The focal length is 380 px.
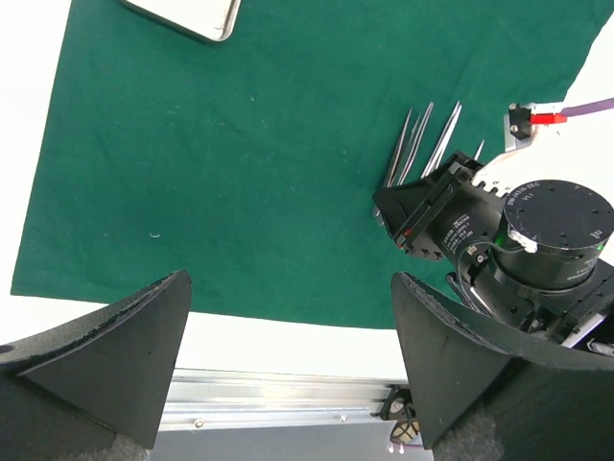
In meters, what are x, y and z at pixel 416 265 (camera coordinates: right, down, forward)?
(0.159, 0.044, 0.538)

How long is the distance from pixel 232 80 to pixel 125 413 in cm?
30.5

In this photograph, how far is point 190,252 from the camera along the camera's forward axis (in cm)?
38.0

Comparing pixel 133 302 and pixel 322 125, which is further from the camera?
pixel 322 125

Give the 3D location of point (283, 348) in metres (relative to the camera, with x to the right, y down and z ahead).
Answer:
(-0.028, 0.145, 0.485)

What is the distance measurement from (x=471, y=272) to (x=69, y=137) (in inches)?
13.21

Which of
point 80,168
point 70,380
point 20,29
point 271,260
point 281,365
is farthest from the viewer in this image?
point 281,365

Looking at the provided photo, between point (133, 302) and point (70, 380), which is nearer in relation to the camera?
point (70, 380)

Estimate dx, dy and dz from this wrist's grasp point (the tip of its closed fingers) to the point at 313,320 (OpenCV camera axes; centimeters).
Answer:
(1.6, 9.3, 33.9)

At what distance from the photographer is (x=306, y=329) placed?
490mm

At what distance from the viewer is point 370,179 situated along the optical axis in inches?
17.58

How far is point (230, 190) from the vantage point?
375 millimetres

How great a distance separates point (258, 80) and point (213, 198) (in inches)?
4.69

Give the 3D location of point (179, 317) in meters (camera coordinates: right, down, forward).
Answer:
(-0.045, 0.030, 0.135)

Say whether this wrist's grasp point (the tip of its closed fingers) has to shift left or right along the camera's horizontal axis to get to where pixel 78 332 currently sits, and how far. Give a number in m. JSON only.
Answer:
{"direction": "left", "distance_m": 0.047}

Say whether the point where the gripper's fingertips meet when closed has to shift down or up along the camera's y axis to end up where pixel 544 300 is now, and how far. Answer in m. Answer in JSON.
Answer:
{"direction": "down", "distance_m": 0.024}

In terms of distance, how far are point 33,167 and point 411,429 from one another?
27.22 inches

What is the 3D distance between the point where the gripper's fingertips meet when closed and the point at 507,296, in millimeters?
185

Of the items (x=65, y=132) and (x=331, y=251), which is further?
(x=331, y=251)

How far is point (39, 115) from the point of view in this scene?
28.6 cm

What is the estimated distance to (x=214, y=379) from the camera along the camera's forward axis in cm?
45.6

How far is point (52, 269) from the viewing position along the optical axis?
0.33 metres

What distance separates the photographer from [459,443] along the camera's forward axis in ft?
0.28

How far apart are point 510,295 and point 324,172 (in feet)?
0.74

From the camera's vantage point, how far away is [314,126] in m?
0.39

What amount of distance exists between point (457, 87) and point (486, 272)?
27.7 centimetres

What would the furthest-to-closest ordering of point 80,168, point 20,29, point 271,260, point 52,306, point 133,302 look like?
point 271,260 > point 52,306 > point 80,168 > point 20,29 > point 133,302
